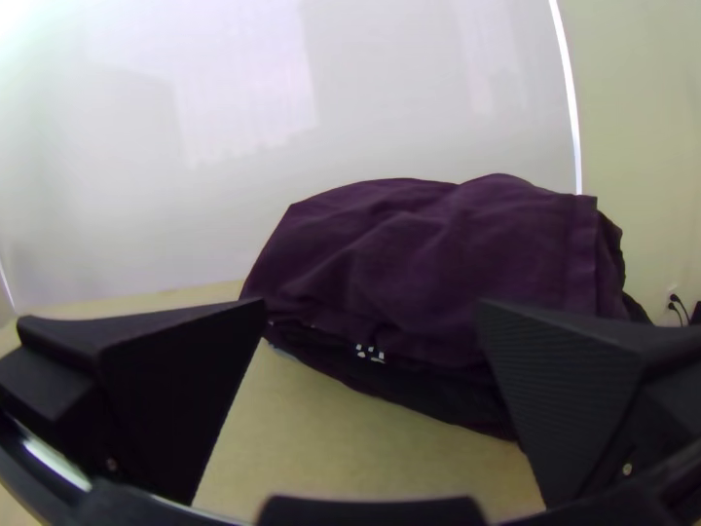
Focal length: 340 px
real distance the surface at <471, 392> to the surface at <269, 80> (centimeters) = 61.0
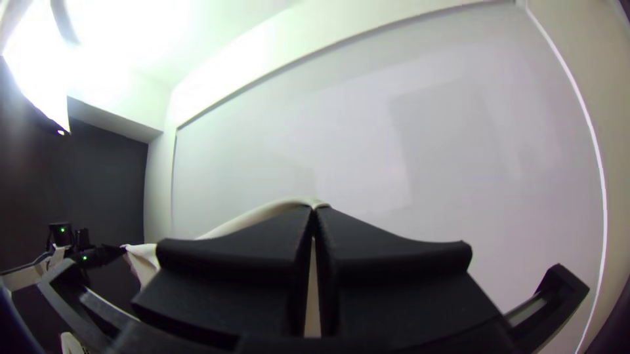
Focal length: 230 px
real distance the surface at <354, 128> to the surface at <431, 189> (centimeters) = 28.5
